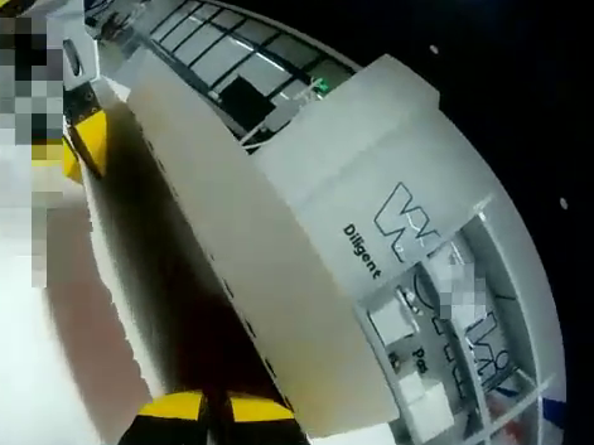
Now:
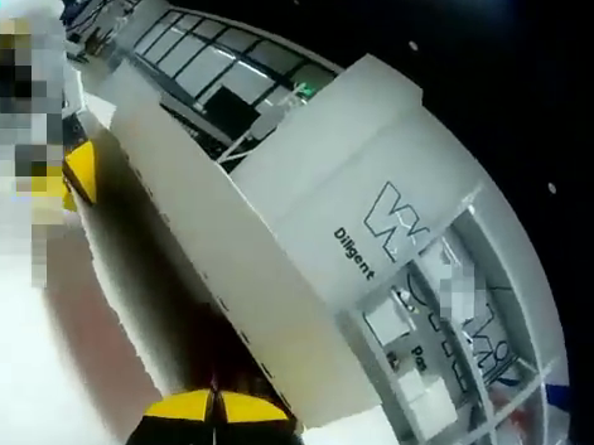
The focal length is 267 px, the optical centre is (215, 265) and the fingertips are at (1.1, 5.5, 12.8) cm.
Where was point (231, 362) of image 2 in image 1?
[232, 359]
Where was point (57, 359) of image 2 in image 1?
[51, 349]
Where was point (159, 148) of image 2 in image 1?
[176, 120]
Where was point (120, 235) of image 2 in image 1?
[125, 208]
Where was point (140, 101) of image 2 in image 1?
[159, 76]
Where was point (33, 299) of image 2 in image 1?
[29, 277]
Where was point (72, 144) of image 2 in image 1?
[83, 113]
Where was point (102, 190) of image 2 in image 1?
[112, 163]
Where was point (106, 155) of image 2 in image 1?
[119, 126]
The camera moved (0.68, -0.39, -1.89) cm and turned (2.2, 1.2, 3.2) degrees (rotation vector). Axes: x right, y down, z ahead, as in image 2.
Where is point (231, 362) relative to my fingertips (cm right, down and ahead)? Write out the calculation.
Match in image 1: (232, 359)
Lens distortion: small
With the camera's turn undone = (232, 359) rotated by (-2.2, -1.2, -3.2) degrees = (232, 370)
Parallax in y = 370 - 362 = 8 px, too small to triangulate
Depth ≈ 16.4 cm
Right of the camera ≈ 1.1 cm
Down from the camera ≈ 6.2 cm
Offset = (right, down, depth) - fingertips = (1.1, 6.2, 16.4) - (1.1, 5.5, 12.8) = (0.0, 0.7, 3.6) cm
Is that point where the fingertips would close? no
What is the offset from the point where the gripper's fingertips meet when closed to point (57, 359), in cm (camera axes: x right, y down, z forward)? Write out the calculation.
Match in image 1: (51, 349)
Lens distortion: too large to triangulate
Depth ≈ 14.1 cm
Right of the camera ≈ -10.1 cm
Down from the camera ≈ 6.0 cm
Offset = (right, down, depth) - fingertips = (-10.1, 6.0, 14.1) - (1.1, 5.5, 12.8) = (-11.2, 0.5, 1.3) cm
Is that point where the fingertips would close? no
